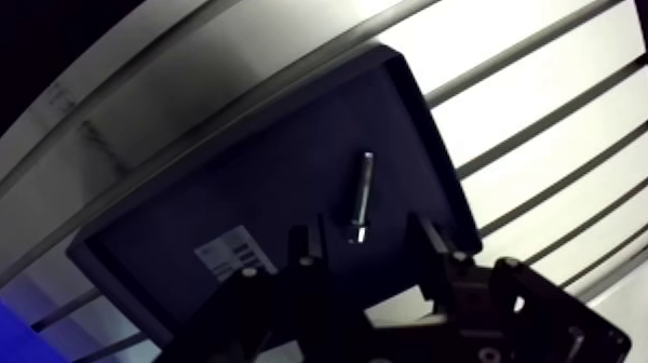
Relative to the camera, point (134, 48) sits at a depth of 7.4 inches.
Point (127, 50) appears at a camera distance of 7.4 inches.
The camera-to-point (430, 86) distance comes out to 8.3 inches.
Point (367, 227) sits 8.9 inches from the camera.
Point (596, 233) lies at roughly 10.7 inches from the camera.
